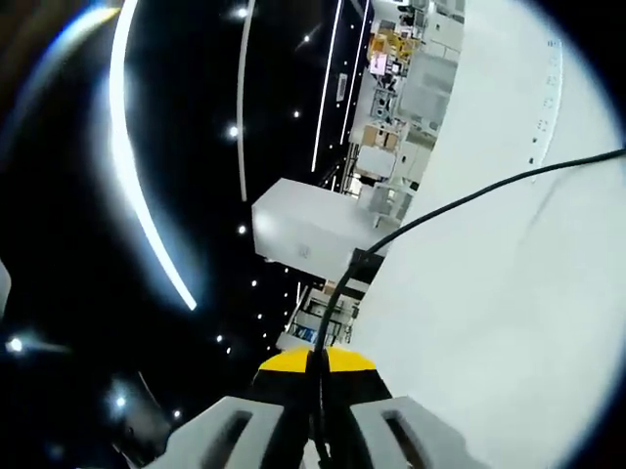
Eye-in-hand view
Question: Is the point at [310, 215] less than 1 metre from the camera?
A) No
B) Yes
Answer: A

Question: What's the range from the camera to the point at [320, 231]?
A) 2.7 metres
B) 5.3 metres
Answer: A

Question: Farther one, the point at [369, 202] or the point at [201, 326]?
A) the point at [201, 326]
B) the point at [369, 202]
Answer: A

